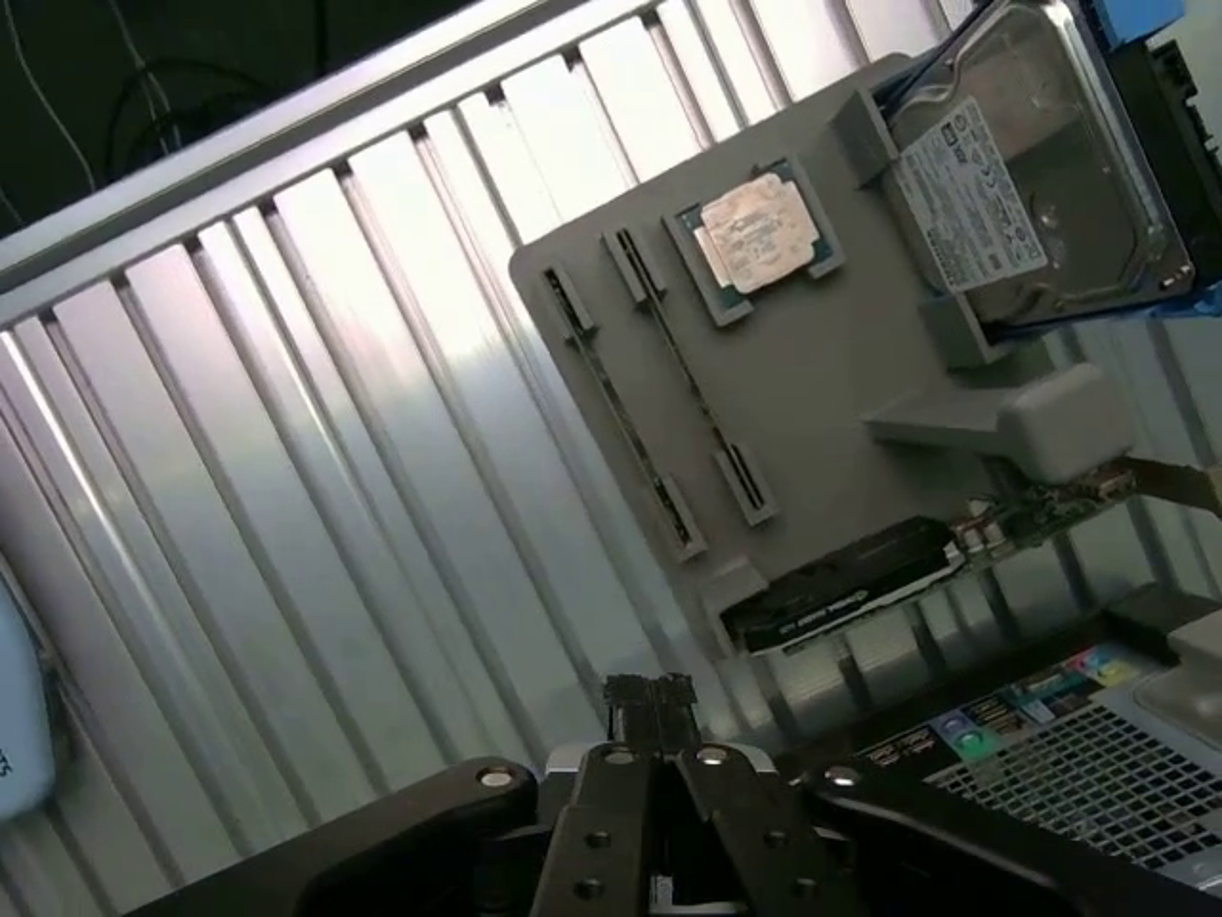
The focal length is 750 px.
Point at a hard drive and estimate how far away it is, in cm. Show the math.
Position in the image: (1012, 172)
Edges: (954, 37), (1077, 315)
Apparent span = sqrt((1077 - 954)**2 + (315 - 37)**2) = 304 px
Real span ~ 10.1 cm
Depth = focal length * real span / apparent span = 750 * 10.1 / 304 = 24.9 cm
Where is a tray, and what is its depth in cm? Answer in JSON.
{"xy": [842, 384], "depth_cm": 34.8}
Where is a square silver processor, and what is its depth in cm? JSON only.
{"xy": [760, 232], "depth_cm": 33.0}
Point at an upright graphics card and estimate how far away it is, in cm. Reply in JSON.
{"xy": [842, 595], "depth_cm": 28.4}
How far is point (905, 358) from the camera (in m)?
0.347
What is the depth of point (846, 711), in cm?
36.9
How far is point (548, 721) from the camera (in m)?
0.371
